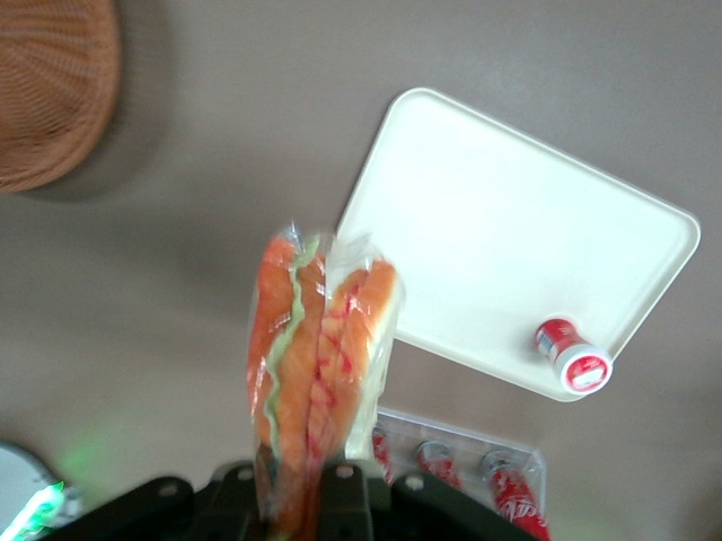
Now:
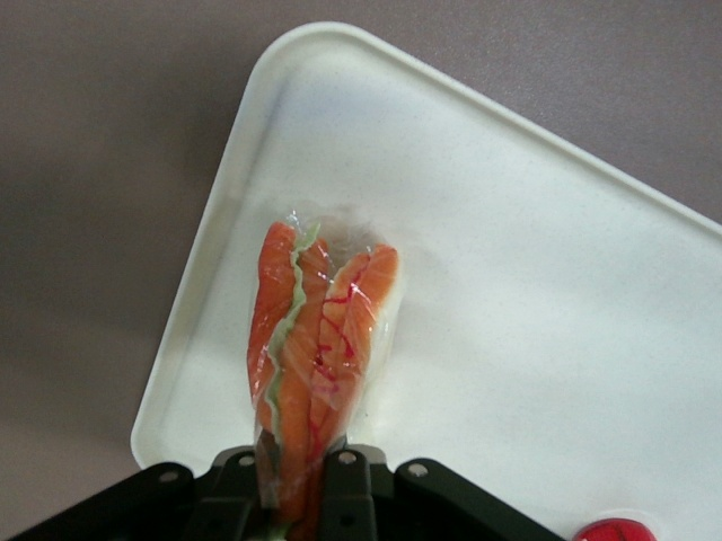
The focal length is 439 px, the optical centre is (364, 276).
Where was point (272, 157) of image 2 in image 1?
[397, 144]
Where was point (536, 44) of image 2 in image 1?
[502, 95]
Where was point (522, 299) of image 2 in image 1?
[504, 202]
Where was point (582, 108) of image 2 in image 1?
[521, 119]
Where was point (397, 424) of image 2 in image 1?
[449, 271]
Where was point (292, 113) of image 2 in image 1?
[406, 125]
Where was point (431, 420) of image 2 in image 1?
[465, 268]
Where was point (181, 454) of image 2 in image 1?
hidden
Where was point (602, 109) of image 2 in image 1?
[529, 119]
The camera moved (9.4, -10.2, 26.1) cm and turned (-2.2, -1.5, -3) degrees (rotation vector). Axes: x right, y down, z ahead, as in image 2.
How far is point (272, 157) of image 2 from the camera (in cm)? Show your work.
Match in image 1: (397, 144)
Lens distortion: small
Corrected for the turn = (397, 144) rotated by (2.2, 1.5, 3) degrees = (416, 127)
Disparity in x = 416 - 272 = 144 px
Pixels from centre = 416 - 364 = 52 px
Depth = (focal length * move right - pixels from centre * move ahead) / disparity = (439 * 9.4 - 52 * 26.1) / 144 = (4126.6 - 1357.2) / 144 = 2769.4 / 144 = 19.2 cm
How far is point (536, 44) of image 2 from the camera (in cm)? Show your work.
Match in image 1: (502, 95)
Lens distortion: small
Corrected for the turn = (502, 95) rotated by (2.2, 1.5, 3) degrees = (527, 81)
Disparity in y = 81 - 44 = 37 px
Pixels from centre = 81 - 276 = -195 px
Depth = (focal length * move down - pixels from centre * move ahead) / disparity = (439 * (-10.2) - (-195) * 26.1) / 37 = (-4477.8 - (-5089.5)) / 37 = 611.7 / 37 = 16.5 cm
